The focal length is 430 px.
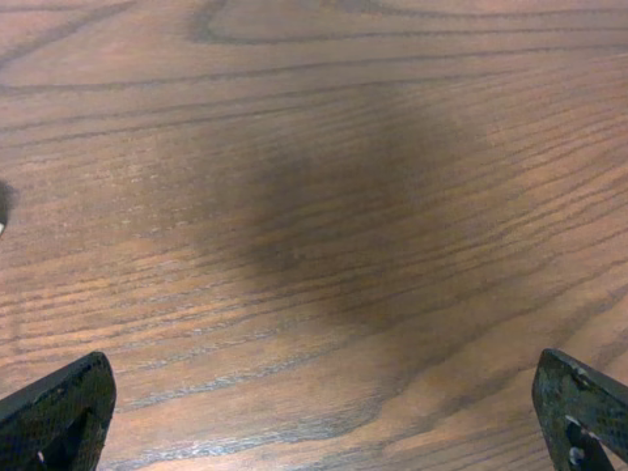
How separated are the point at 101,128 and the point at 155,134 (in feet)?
0.103

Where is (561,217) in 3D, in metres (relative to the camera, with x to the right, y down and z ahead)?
(0.141, -0.010, 0.239)

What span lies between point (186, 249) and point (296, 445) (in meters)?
0.113

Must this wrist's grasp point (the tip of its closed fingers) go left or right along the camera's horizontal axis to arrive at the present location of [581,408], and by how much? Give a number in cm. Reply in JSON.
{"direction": "right", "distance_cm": 5.0}

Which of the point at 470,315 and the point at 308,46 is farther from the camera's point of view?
the point at 308,46

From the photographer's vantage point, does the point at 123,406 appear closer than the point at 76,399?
No

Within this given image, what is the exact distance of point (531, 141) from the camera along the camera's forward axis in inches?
9.91

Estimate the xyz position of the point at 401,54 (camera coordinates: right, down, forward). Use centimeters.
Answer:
(5.5, -11.4, 26.6)

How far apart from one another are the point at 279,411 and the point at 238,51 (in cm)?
21.0

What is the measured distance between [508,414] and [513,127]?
0.532ft

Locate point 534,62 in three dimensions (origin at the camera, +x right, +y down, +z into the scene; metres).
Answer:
(0.141, -0.111, 0.268)

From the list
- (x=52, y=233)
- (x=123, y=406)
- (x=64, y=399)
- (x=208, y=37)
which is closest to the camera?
(x=64, y=399)

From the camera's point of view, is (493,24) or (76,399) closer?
(76,399)

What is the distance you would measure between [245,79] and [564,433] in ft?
0.781

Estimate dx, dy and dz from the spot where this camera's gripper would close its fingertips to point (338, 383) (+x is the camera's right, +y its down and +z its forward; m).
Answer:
(0.012, 0.039, 0.116)

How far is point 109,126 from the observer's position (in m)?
0.246

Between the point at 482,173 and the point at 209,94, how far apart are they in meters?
0.167

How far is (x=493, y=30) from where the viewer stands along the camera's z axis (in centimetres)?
27.3

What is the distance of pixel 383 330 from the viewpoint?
0.219m

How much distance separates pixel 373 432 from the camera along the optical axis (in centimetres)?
20.5

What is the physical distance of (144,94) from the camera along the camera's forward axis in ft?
0.827

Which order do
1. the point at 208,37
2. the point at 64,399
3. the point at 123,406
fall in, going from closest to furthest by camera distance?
the point at 64,399 < the point at 123,406 < the point at 208,37

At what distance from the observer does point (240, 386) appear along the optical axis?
209 mm

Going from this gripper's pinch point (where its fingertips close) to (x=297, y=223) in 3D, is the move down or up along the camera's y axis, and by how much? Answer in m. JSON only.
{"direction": "up", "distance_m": 0.041}

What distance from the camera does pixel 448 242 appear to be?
0.764 ft

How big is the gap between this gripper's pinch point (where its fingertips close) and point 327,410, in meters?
0.124

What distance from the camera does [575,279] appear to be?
0.752 feet
